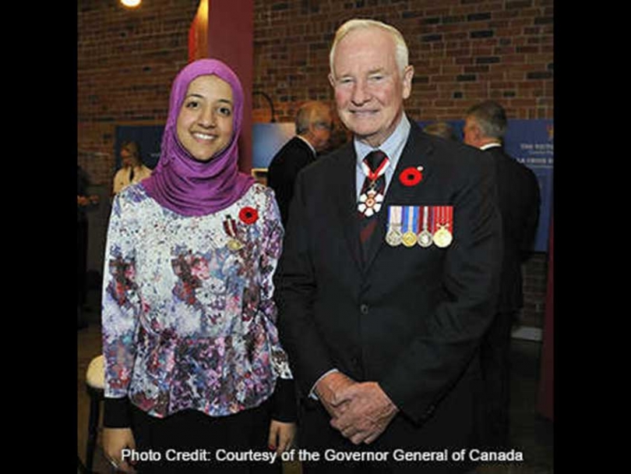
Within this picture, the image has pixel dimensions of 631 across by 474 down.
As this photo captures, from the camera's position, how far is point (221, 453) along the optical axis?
1.88 meters

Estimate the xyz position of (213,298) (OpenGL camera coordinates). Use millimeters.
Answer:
(-273, -165, -1831)

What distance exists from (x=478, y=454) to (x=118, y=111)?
767 cm

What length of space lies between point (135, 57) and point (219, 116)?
23.9 feet

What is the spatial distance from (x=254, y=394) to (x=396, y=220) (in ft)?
2.03

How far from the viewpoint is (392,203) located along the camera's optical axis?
178 centimetres

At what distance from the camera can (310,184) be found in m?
1.91

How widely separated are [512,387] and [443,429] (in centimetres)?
318

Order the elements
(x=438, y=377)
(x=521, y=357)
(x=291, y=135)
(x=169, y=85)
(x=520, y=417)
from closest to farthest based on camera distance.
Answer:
(x=438, y=377) → (x=520, y=417) → (x=521, y=357) → (x=291, y=135) → (x=169, y=85)

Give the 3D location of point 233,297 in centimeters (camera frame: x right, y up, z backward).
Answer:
(-22, -16, -185)

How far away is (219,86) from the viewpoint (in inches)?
73.9

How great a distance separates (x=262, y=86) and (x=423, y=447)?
619 centimetres

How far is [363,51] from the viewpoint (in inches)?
68.4

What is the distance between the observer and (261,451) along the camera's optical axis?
1934 mm

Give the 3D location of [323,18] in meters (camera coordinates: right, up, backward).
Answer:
(0.08, 2.21, -6.97)

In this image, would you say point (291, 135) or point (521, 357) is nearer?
point (521, 357)

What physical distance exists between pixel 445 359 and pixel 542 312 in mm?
4641

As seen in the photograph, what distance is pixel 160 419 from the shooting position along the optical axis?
1853mm

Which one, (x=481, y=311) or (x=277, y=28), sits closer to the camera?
(x=481, y=311)

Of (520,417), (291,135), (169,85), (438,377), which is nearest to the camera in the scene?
(438,377)

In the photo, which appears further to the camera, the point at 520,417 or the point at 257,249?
the point at 520,417

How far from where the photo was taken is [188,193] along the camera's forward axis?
187 cm

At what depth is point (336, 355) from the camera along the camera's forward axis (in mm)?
1836
